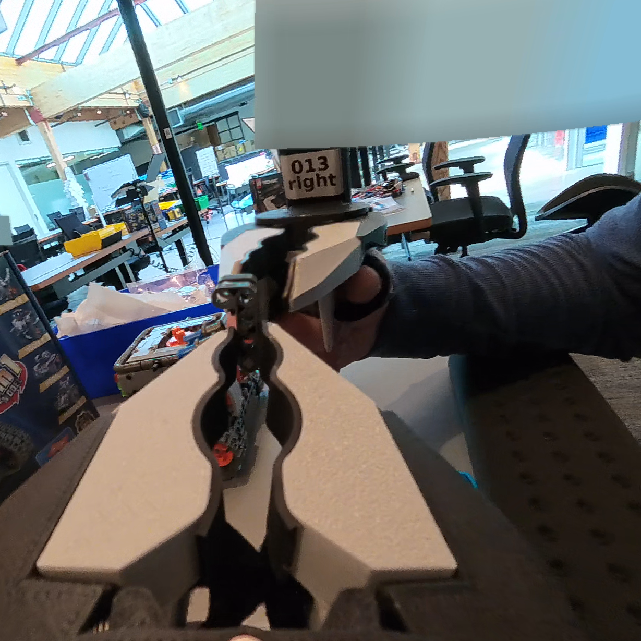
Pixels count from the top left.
In camera coordinates, the surface at (97, 355) has a depth of 52cm.
In camera coordinates, the surface at (80, 594) has a depth of 5cm.
In camera coordinates, the surface at (560, 371) has a depth of 39cm.
In camera coordinates, the surface at (41, 322) has a depth of 42cm.
In camera coordinates, the surface at (217, 292) has a depth of 14cm.
In camera coordinates, the surface at (531, 246) has a depth of 41cm.
